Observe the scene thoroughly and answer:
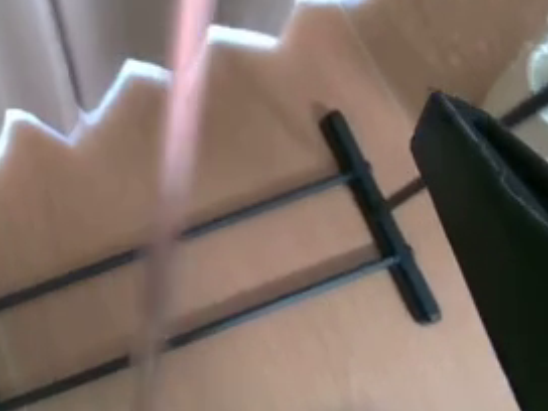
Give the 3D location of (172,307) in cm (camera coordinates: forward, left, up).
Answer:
(115.9, 17.9, -17.7)

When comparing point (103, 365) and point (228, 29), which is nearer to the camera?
point (103, 365)

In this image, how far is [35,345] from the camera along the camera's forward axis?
109.6 cm

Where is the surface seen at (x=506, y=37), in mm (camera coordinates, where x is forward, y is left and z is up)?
(1428, -455, 341)

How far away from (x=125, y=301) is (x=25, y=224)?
229 millimetres

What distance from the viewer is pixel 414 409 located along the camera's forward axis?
1.194m

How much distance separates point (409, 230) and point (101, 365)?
0.598 metres

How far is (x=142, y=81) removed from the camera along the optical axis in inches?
49.60

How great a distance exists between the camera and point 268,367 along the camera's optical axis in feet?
3.825

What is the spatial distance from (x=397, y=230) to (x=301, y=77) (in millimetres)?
344

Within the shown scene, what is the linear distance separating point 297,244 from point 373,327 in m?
0.188

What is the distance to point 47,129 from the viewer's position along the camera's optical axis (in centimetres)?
119.7

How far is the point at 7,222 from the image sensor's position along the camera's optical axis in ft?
3.732

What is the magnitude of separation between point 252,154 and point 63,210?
368 millimetres

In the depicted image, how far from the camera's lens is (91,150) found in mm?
1204

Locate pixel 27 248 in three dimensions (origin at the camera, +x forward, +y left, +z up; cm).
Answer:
(113.3, 43.9, -8.0)

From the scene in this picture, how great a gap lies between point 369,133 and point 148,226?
45.8 cm

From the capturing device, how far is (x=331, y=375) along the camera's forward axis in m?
1.182

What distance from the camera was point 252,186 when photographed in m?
1.243

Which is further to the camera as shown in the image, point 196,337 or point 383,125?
point 383,125
